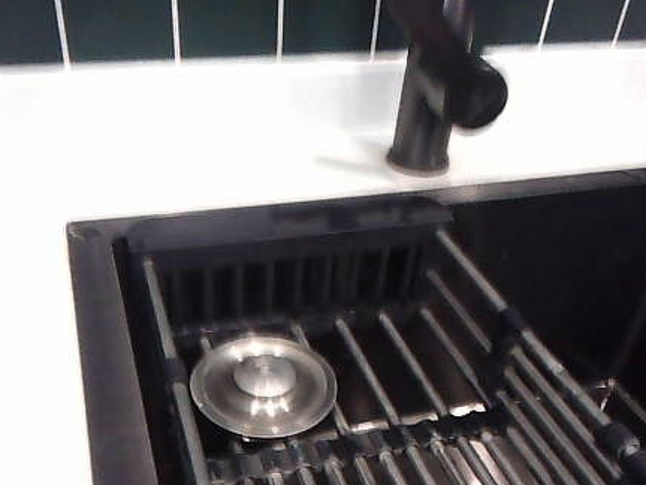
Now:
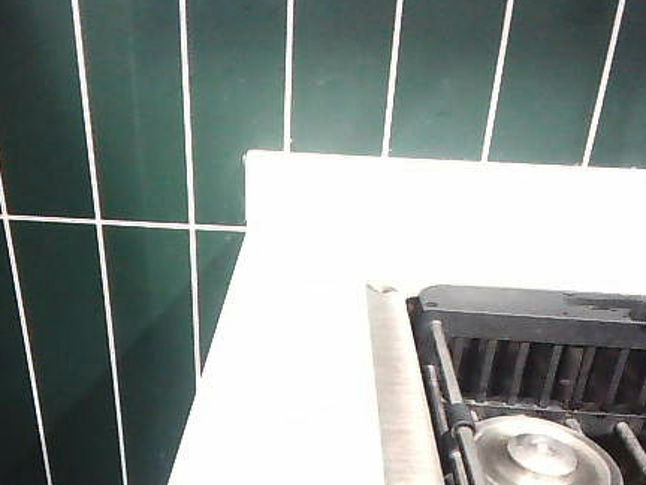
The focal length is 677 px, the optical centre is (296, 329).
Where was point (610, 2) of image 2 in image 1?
out of view
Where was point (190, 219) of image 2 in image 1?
out of view
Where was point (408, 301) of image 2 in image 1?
[115, 244]
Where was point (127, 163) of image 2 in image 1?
out of view
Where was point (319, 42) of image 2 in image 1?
out of view
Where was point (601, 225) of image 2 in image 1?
[305, 120]
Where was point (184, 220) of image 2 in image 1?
out of view
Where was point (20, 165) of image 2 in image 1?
out of view
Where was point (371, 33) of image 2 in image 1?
out of view
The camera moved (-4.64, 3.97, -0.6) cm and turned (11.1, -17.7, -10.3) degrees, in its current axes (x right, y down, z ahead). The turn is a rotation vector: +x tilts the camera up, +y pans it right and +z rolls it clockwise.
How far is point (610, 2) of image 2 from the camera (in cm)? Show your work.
Match in image 1: out of view, so can't triangulate
Estimated depth ≈ 47.6 cm
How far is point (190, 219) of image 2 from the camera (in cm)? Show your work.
Match in image 1: out of view, so can't triangulate
Estimated depth ≈ 56.0 cm
